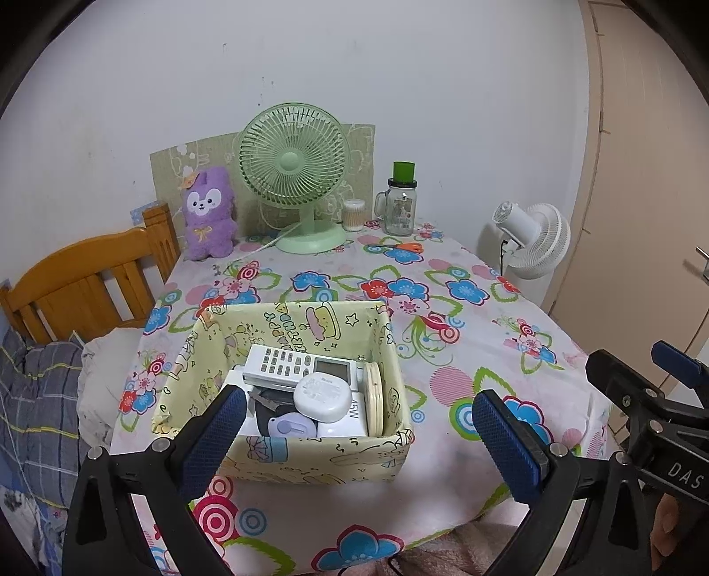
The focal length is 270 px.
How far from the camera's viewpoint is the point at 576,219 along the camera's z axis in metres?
0.94

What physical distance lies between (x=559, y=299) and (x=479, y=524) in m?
1.39

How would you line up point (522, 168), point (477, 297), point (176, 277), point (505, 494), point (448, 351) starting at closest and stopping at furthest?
point (505, 494)
point (448, 351)
point (477, 297)
point (176, 277)
point (522, 168)

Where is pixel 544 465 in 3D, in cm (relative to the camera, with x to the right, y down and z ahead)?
(5.4, 4.5, 5.5)

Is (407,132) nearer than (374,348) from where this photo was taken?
No

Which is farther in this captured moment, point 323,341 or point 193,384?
point 323,341

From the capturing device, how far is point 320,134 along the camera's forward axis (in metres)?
0.41

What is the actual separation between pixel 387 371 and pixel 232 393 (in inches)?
5.70

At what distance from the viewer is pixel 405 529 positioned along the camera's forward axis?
17.7 centimetres

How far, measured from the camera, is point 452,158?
71.4cm

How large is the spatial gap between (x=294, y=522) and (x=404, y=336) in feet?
0.90

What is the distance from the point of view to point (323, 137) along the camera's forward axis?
0.41 metres

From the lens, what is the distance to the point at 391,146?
651mm

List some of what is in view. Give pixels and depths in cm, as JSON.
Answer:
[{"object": "purple plush toy", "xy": [208, 212], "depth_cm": 52.0}, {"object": "white remote control", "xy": [283, 367], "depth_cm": 27.1}, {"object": "round white case", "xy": [321, 396], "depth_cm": 23.0}, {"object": "green cup", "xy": [403, 172], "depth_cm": 57.7}, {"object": "green desk fan", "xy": [294, 177], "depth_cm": 44.3}, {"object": "pale yellow fabric box", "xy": [309, 461], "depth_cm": 16.3}]

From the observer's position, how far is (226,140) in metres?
0.51

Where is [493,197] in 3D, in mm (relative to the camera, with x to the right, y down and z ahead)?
(497, -406, 840)

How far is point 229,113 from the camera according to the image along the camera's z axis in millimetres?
474

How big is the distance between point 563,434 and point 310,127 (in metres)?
0.60
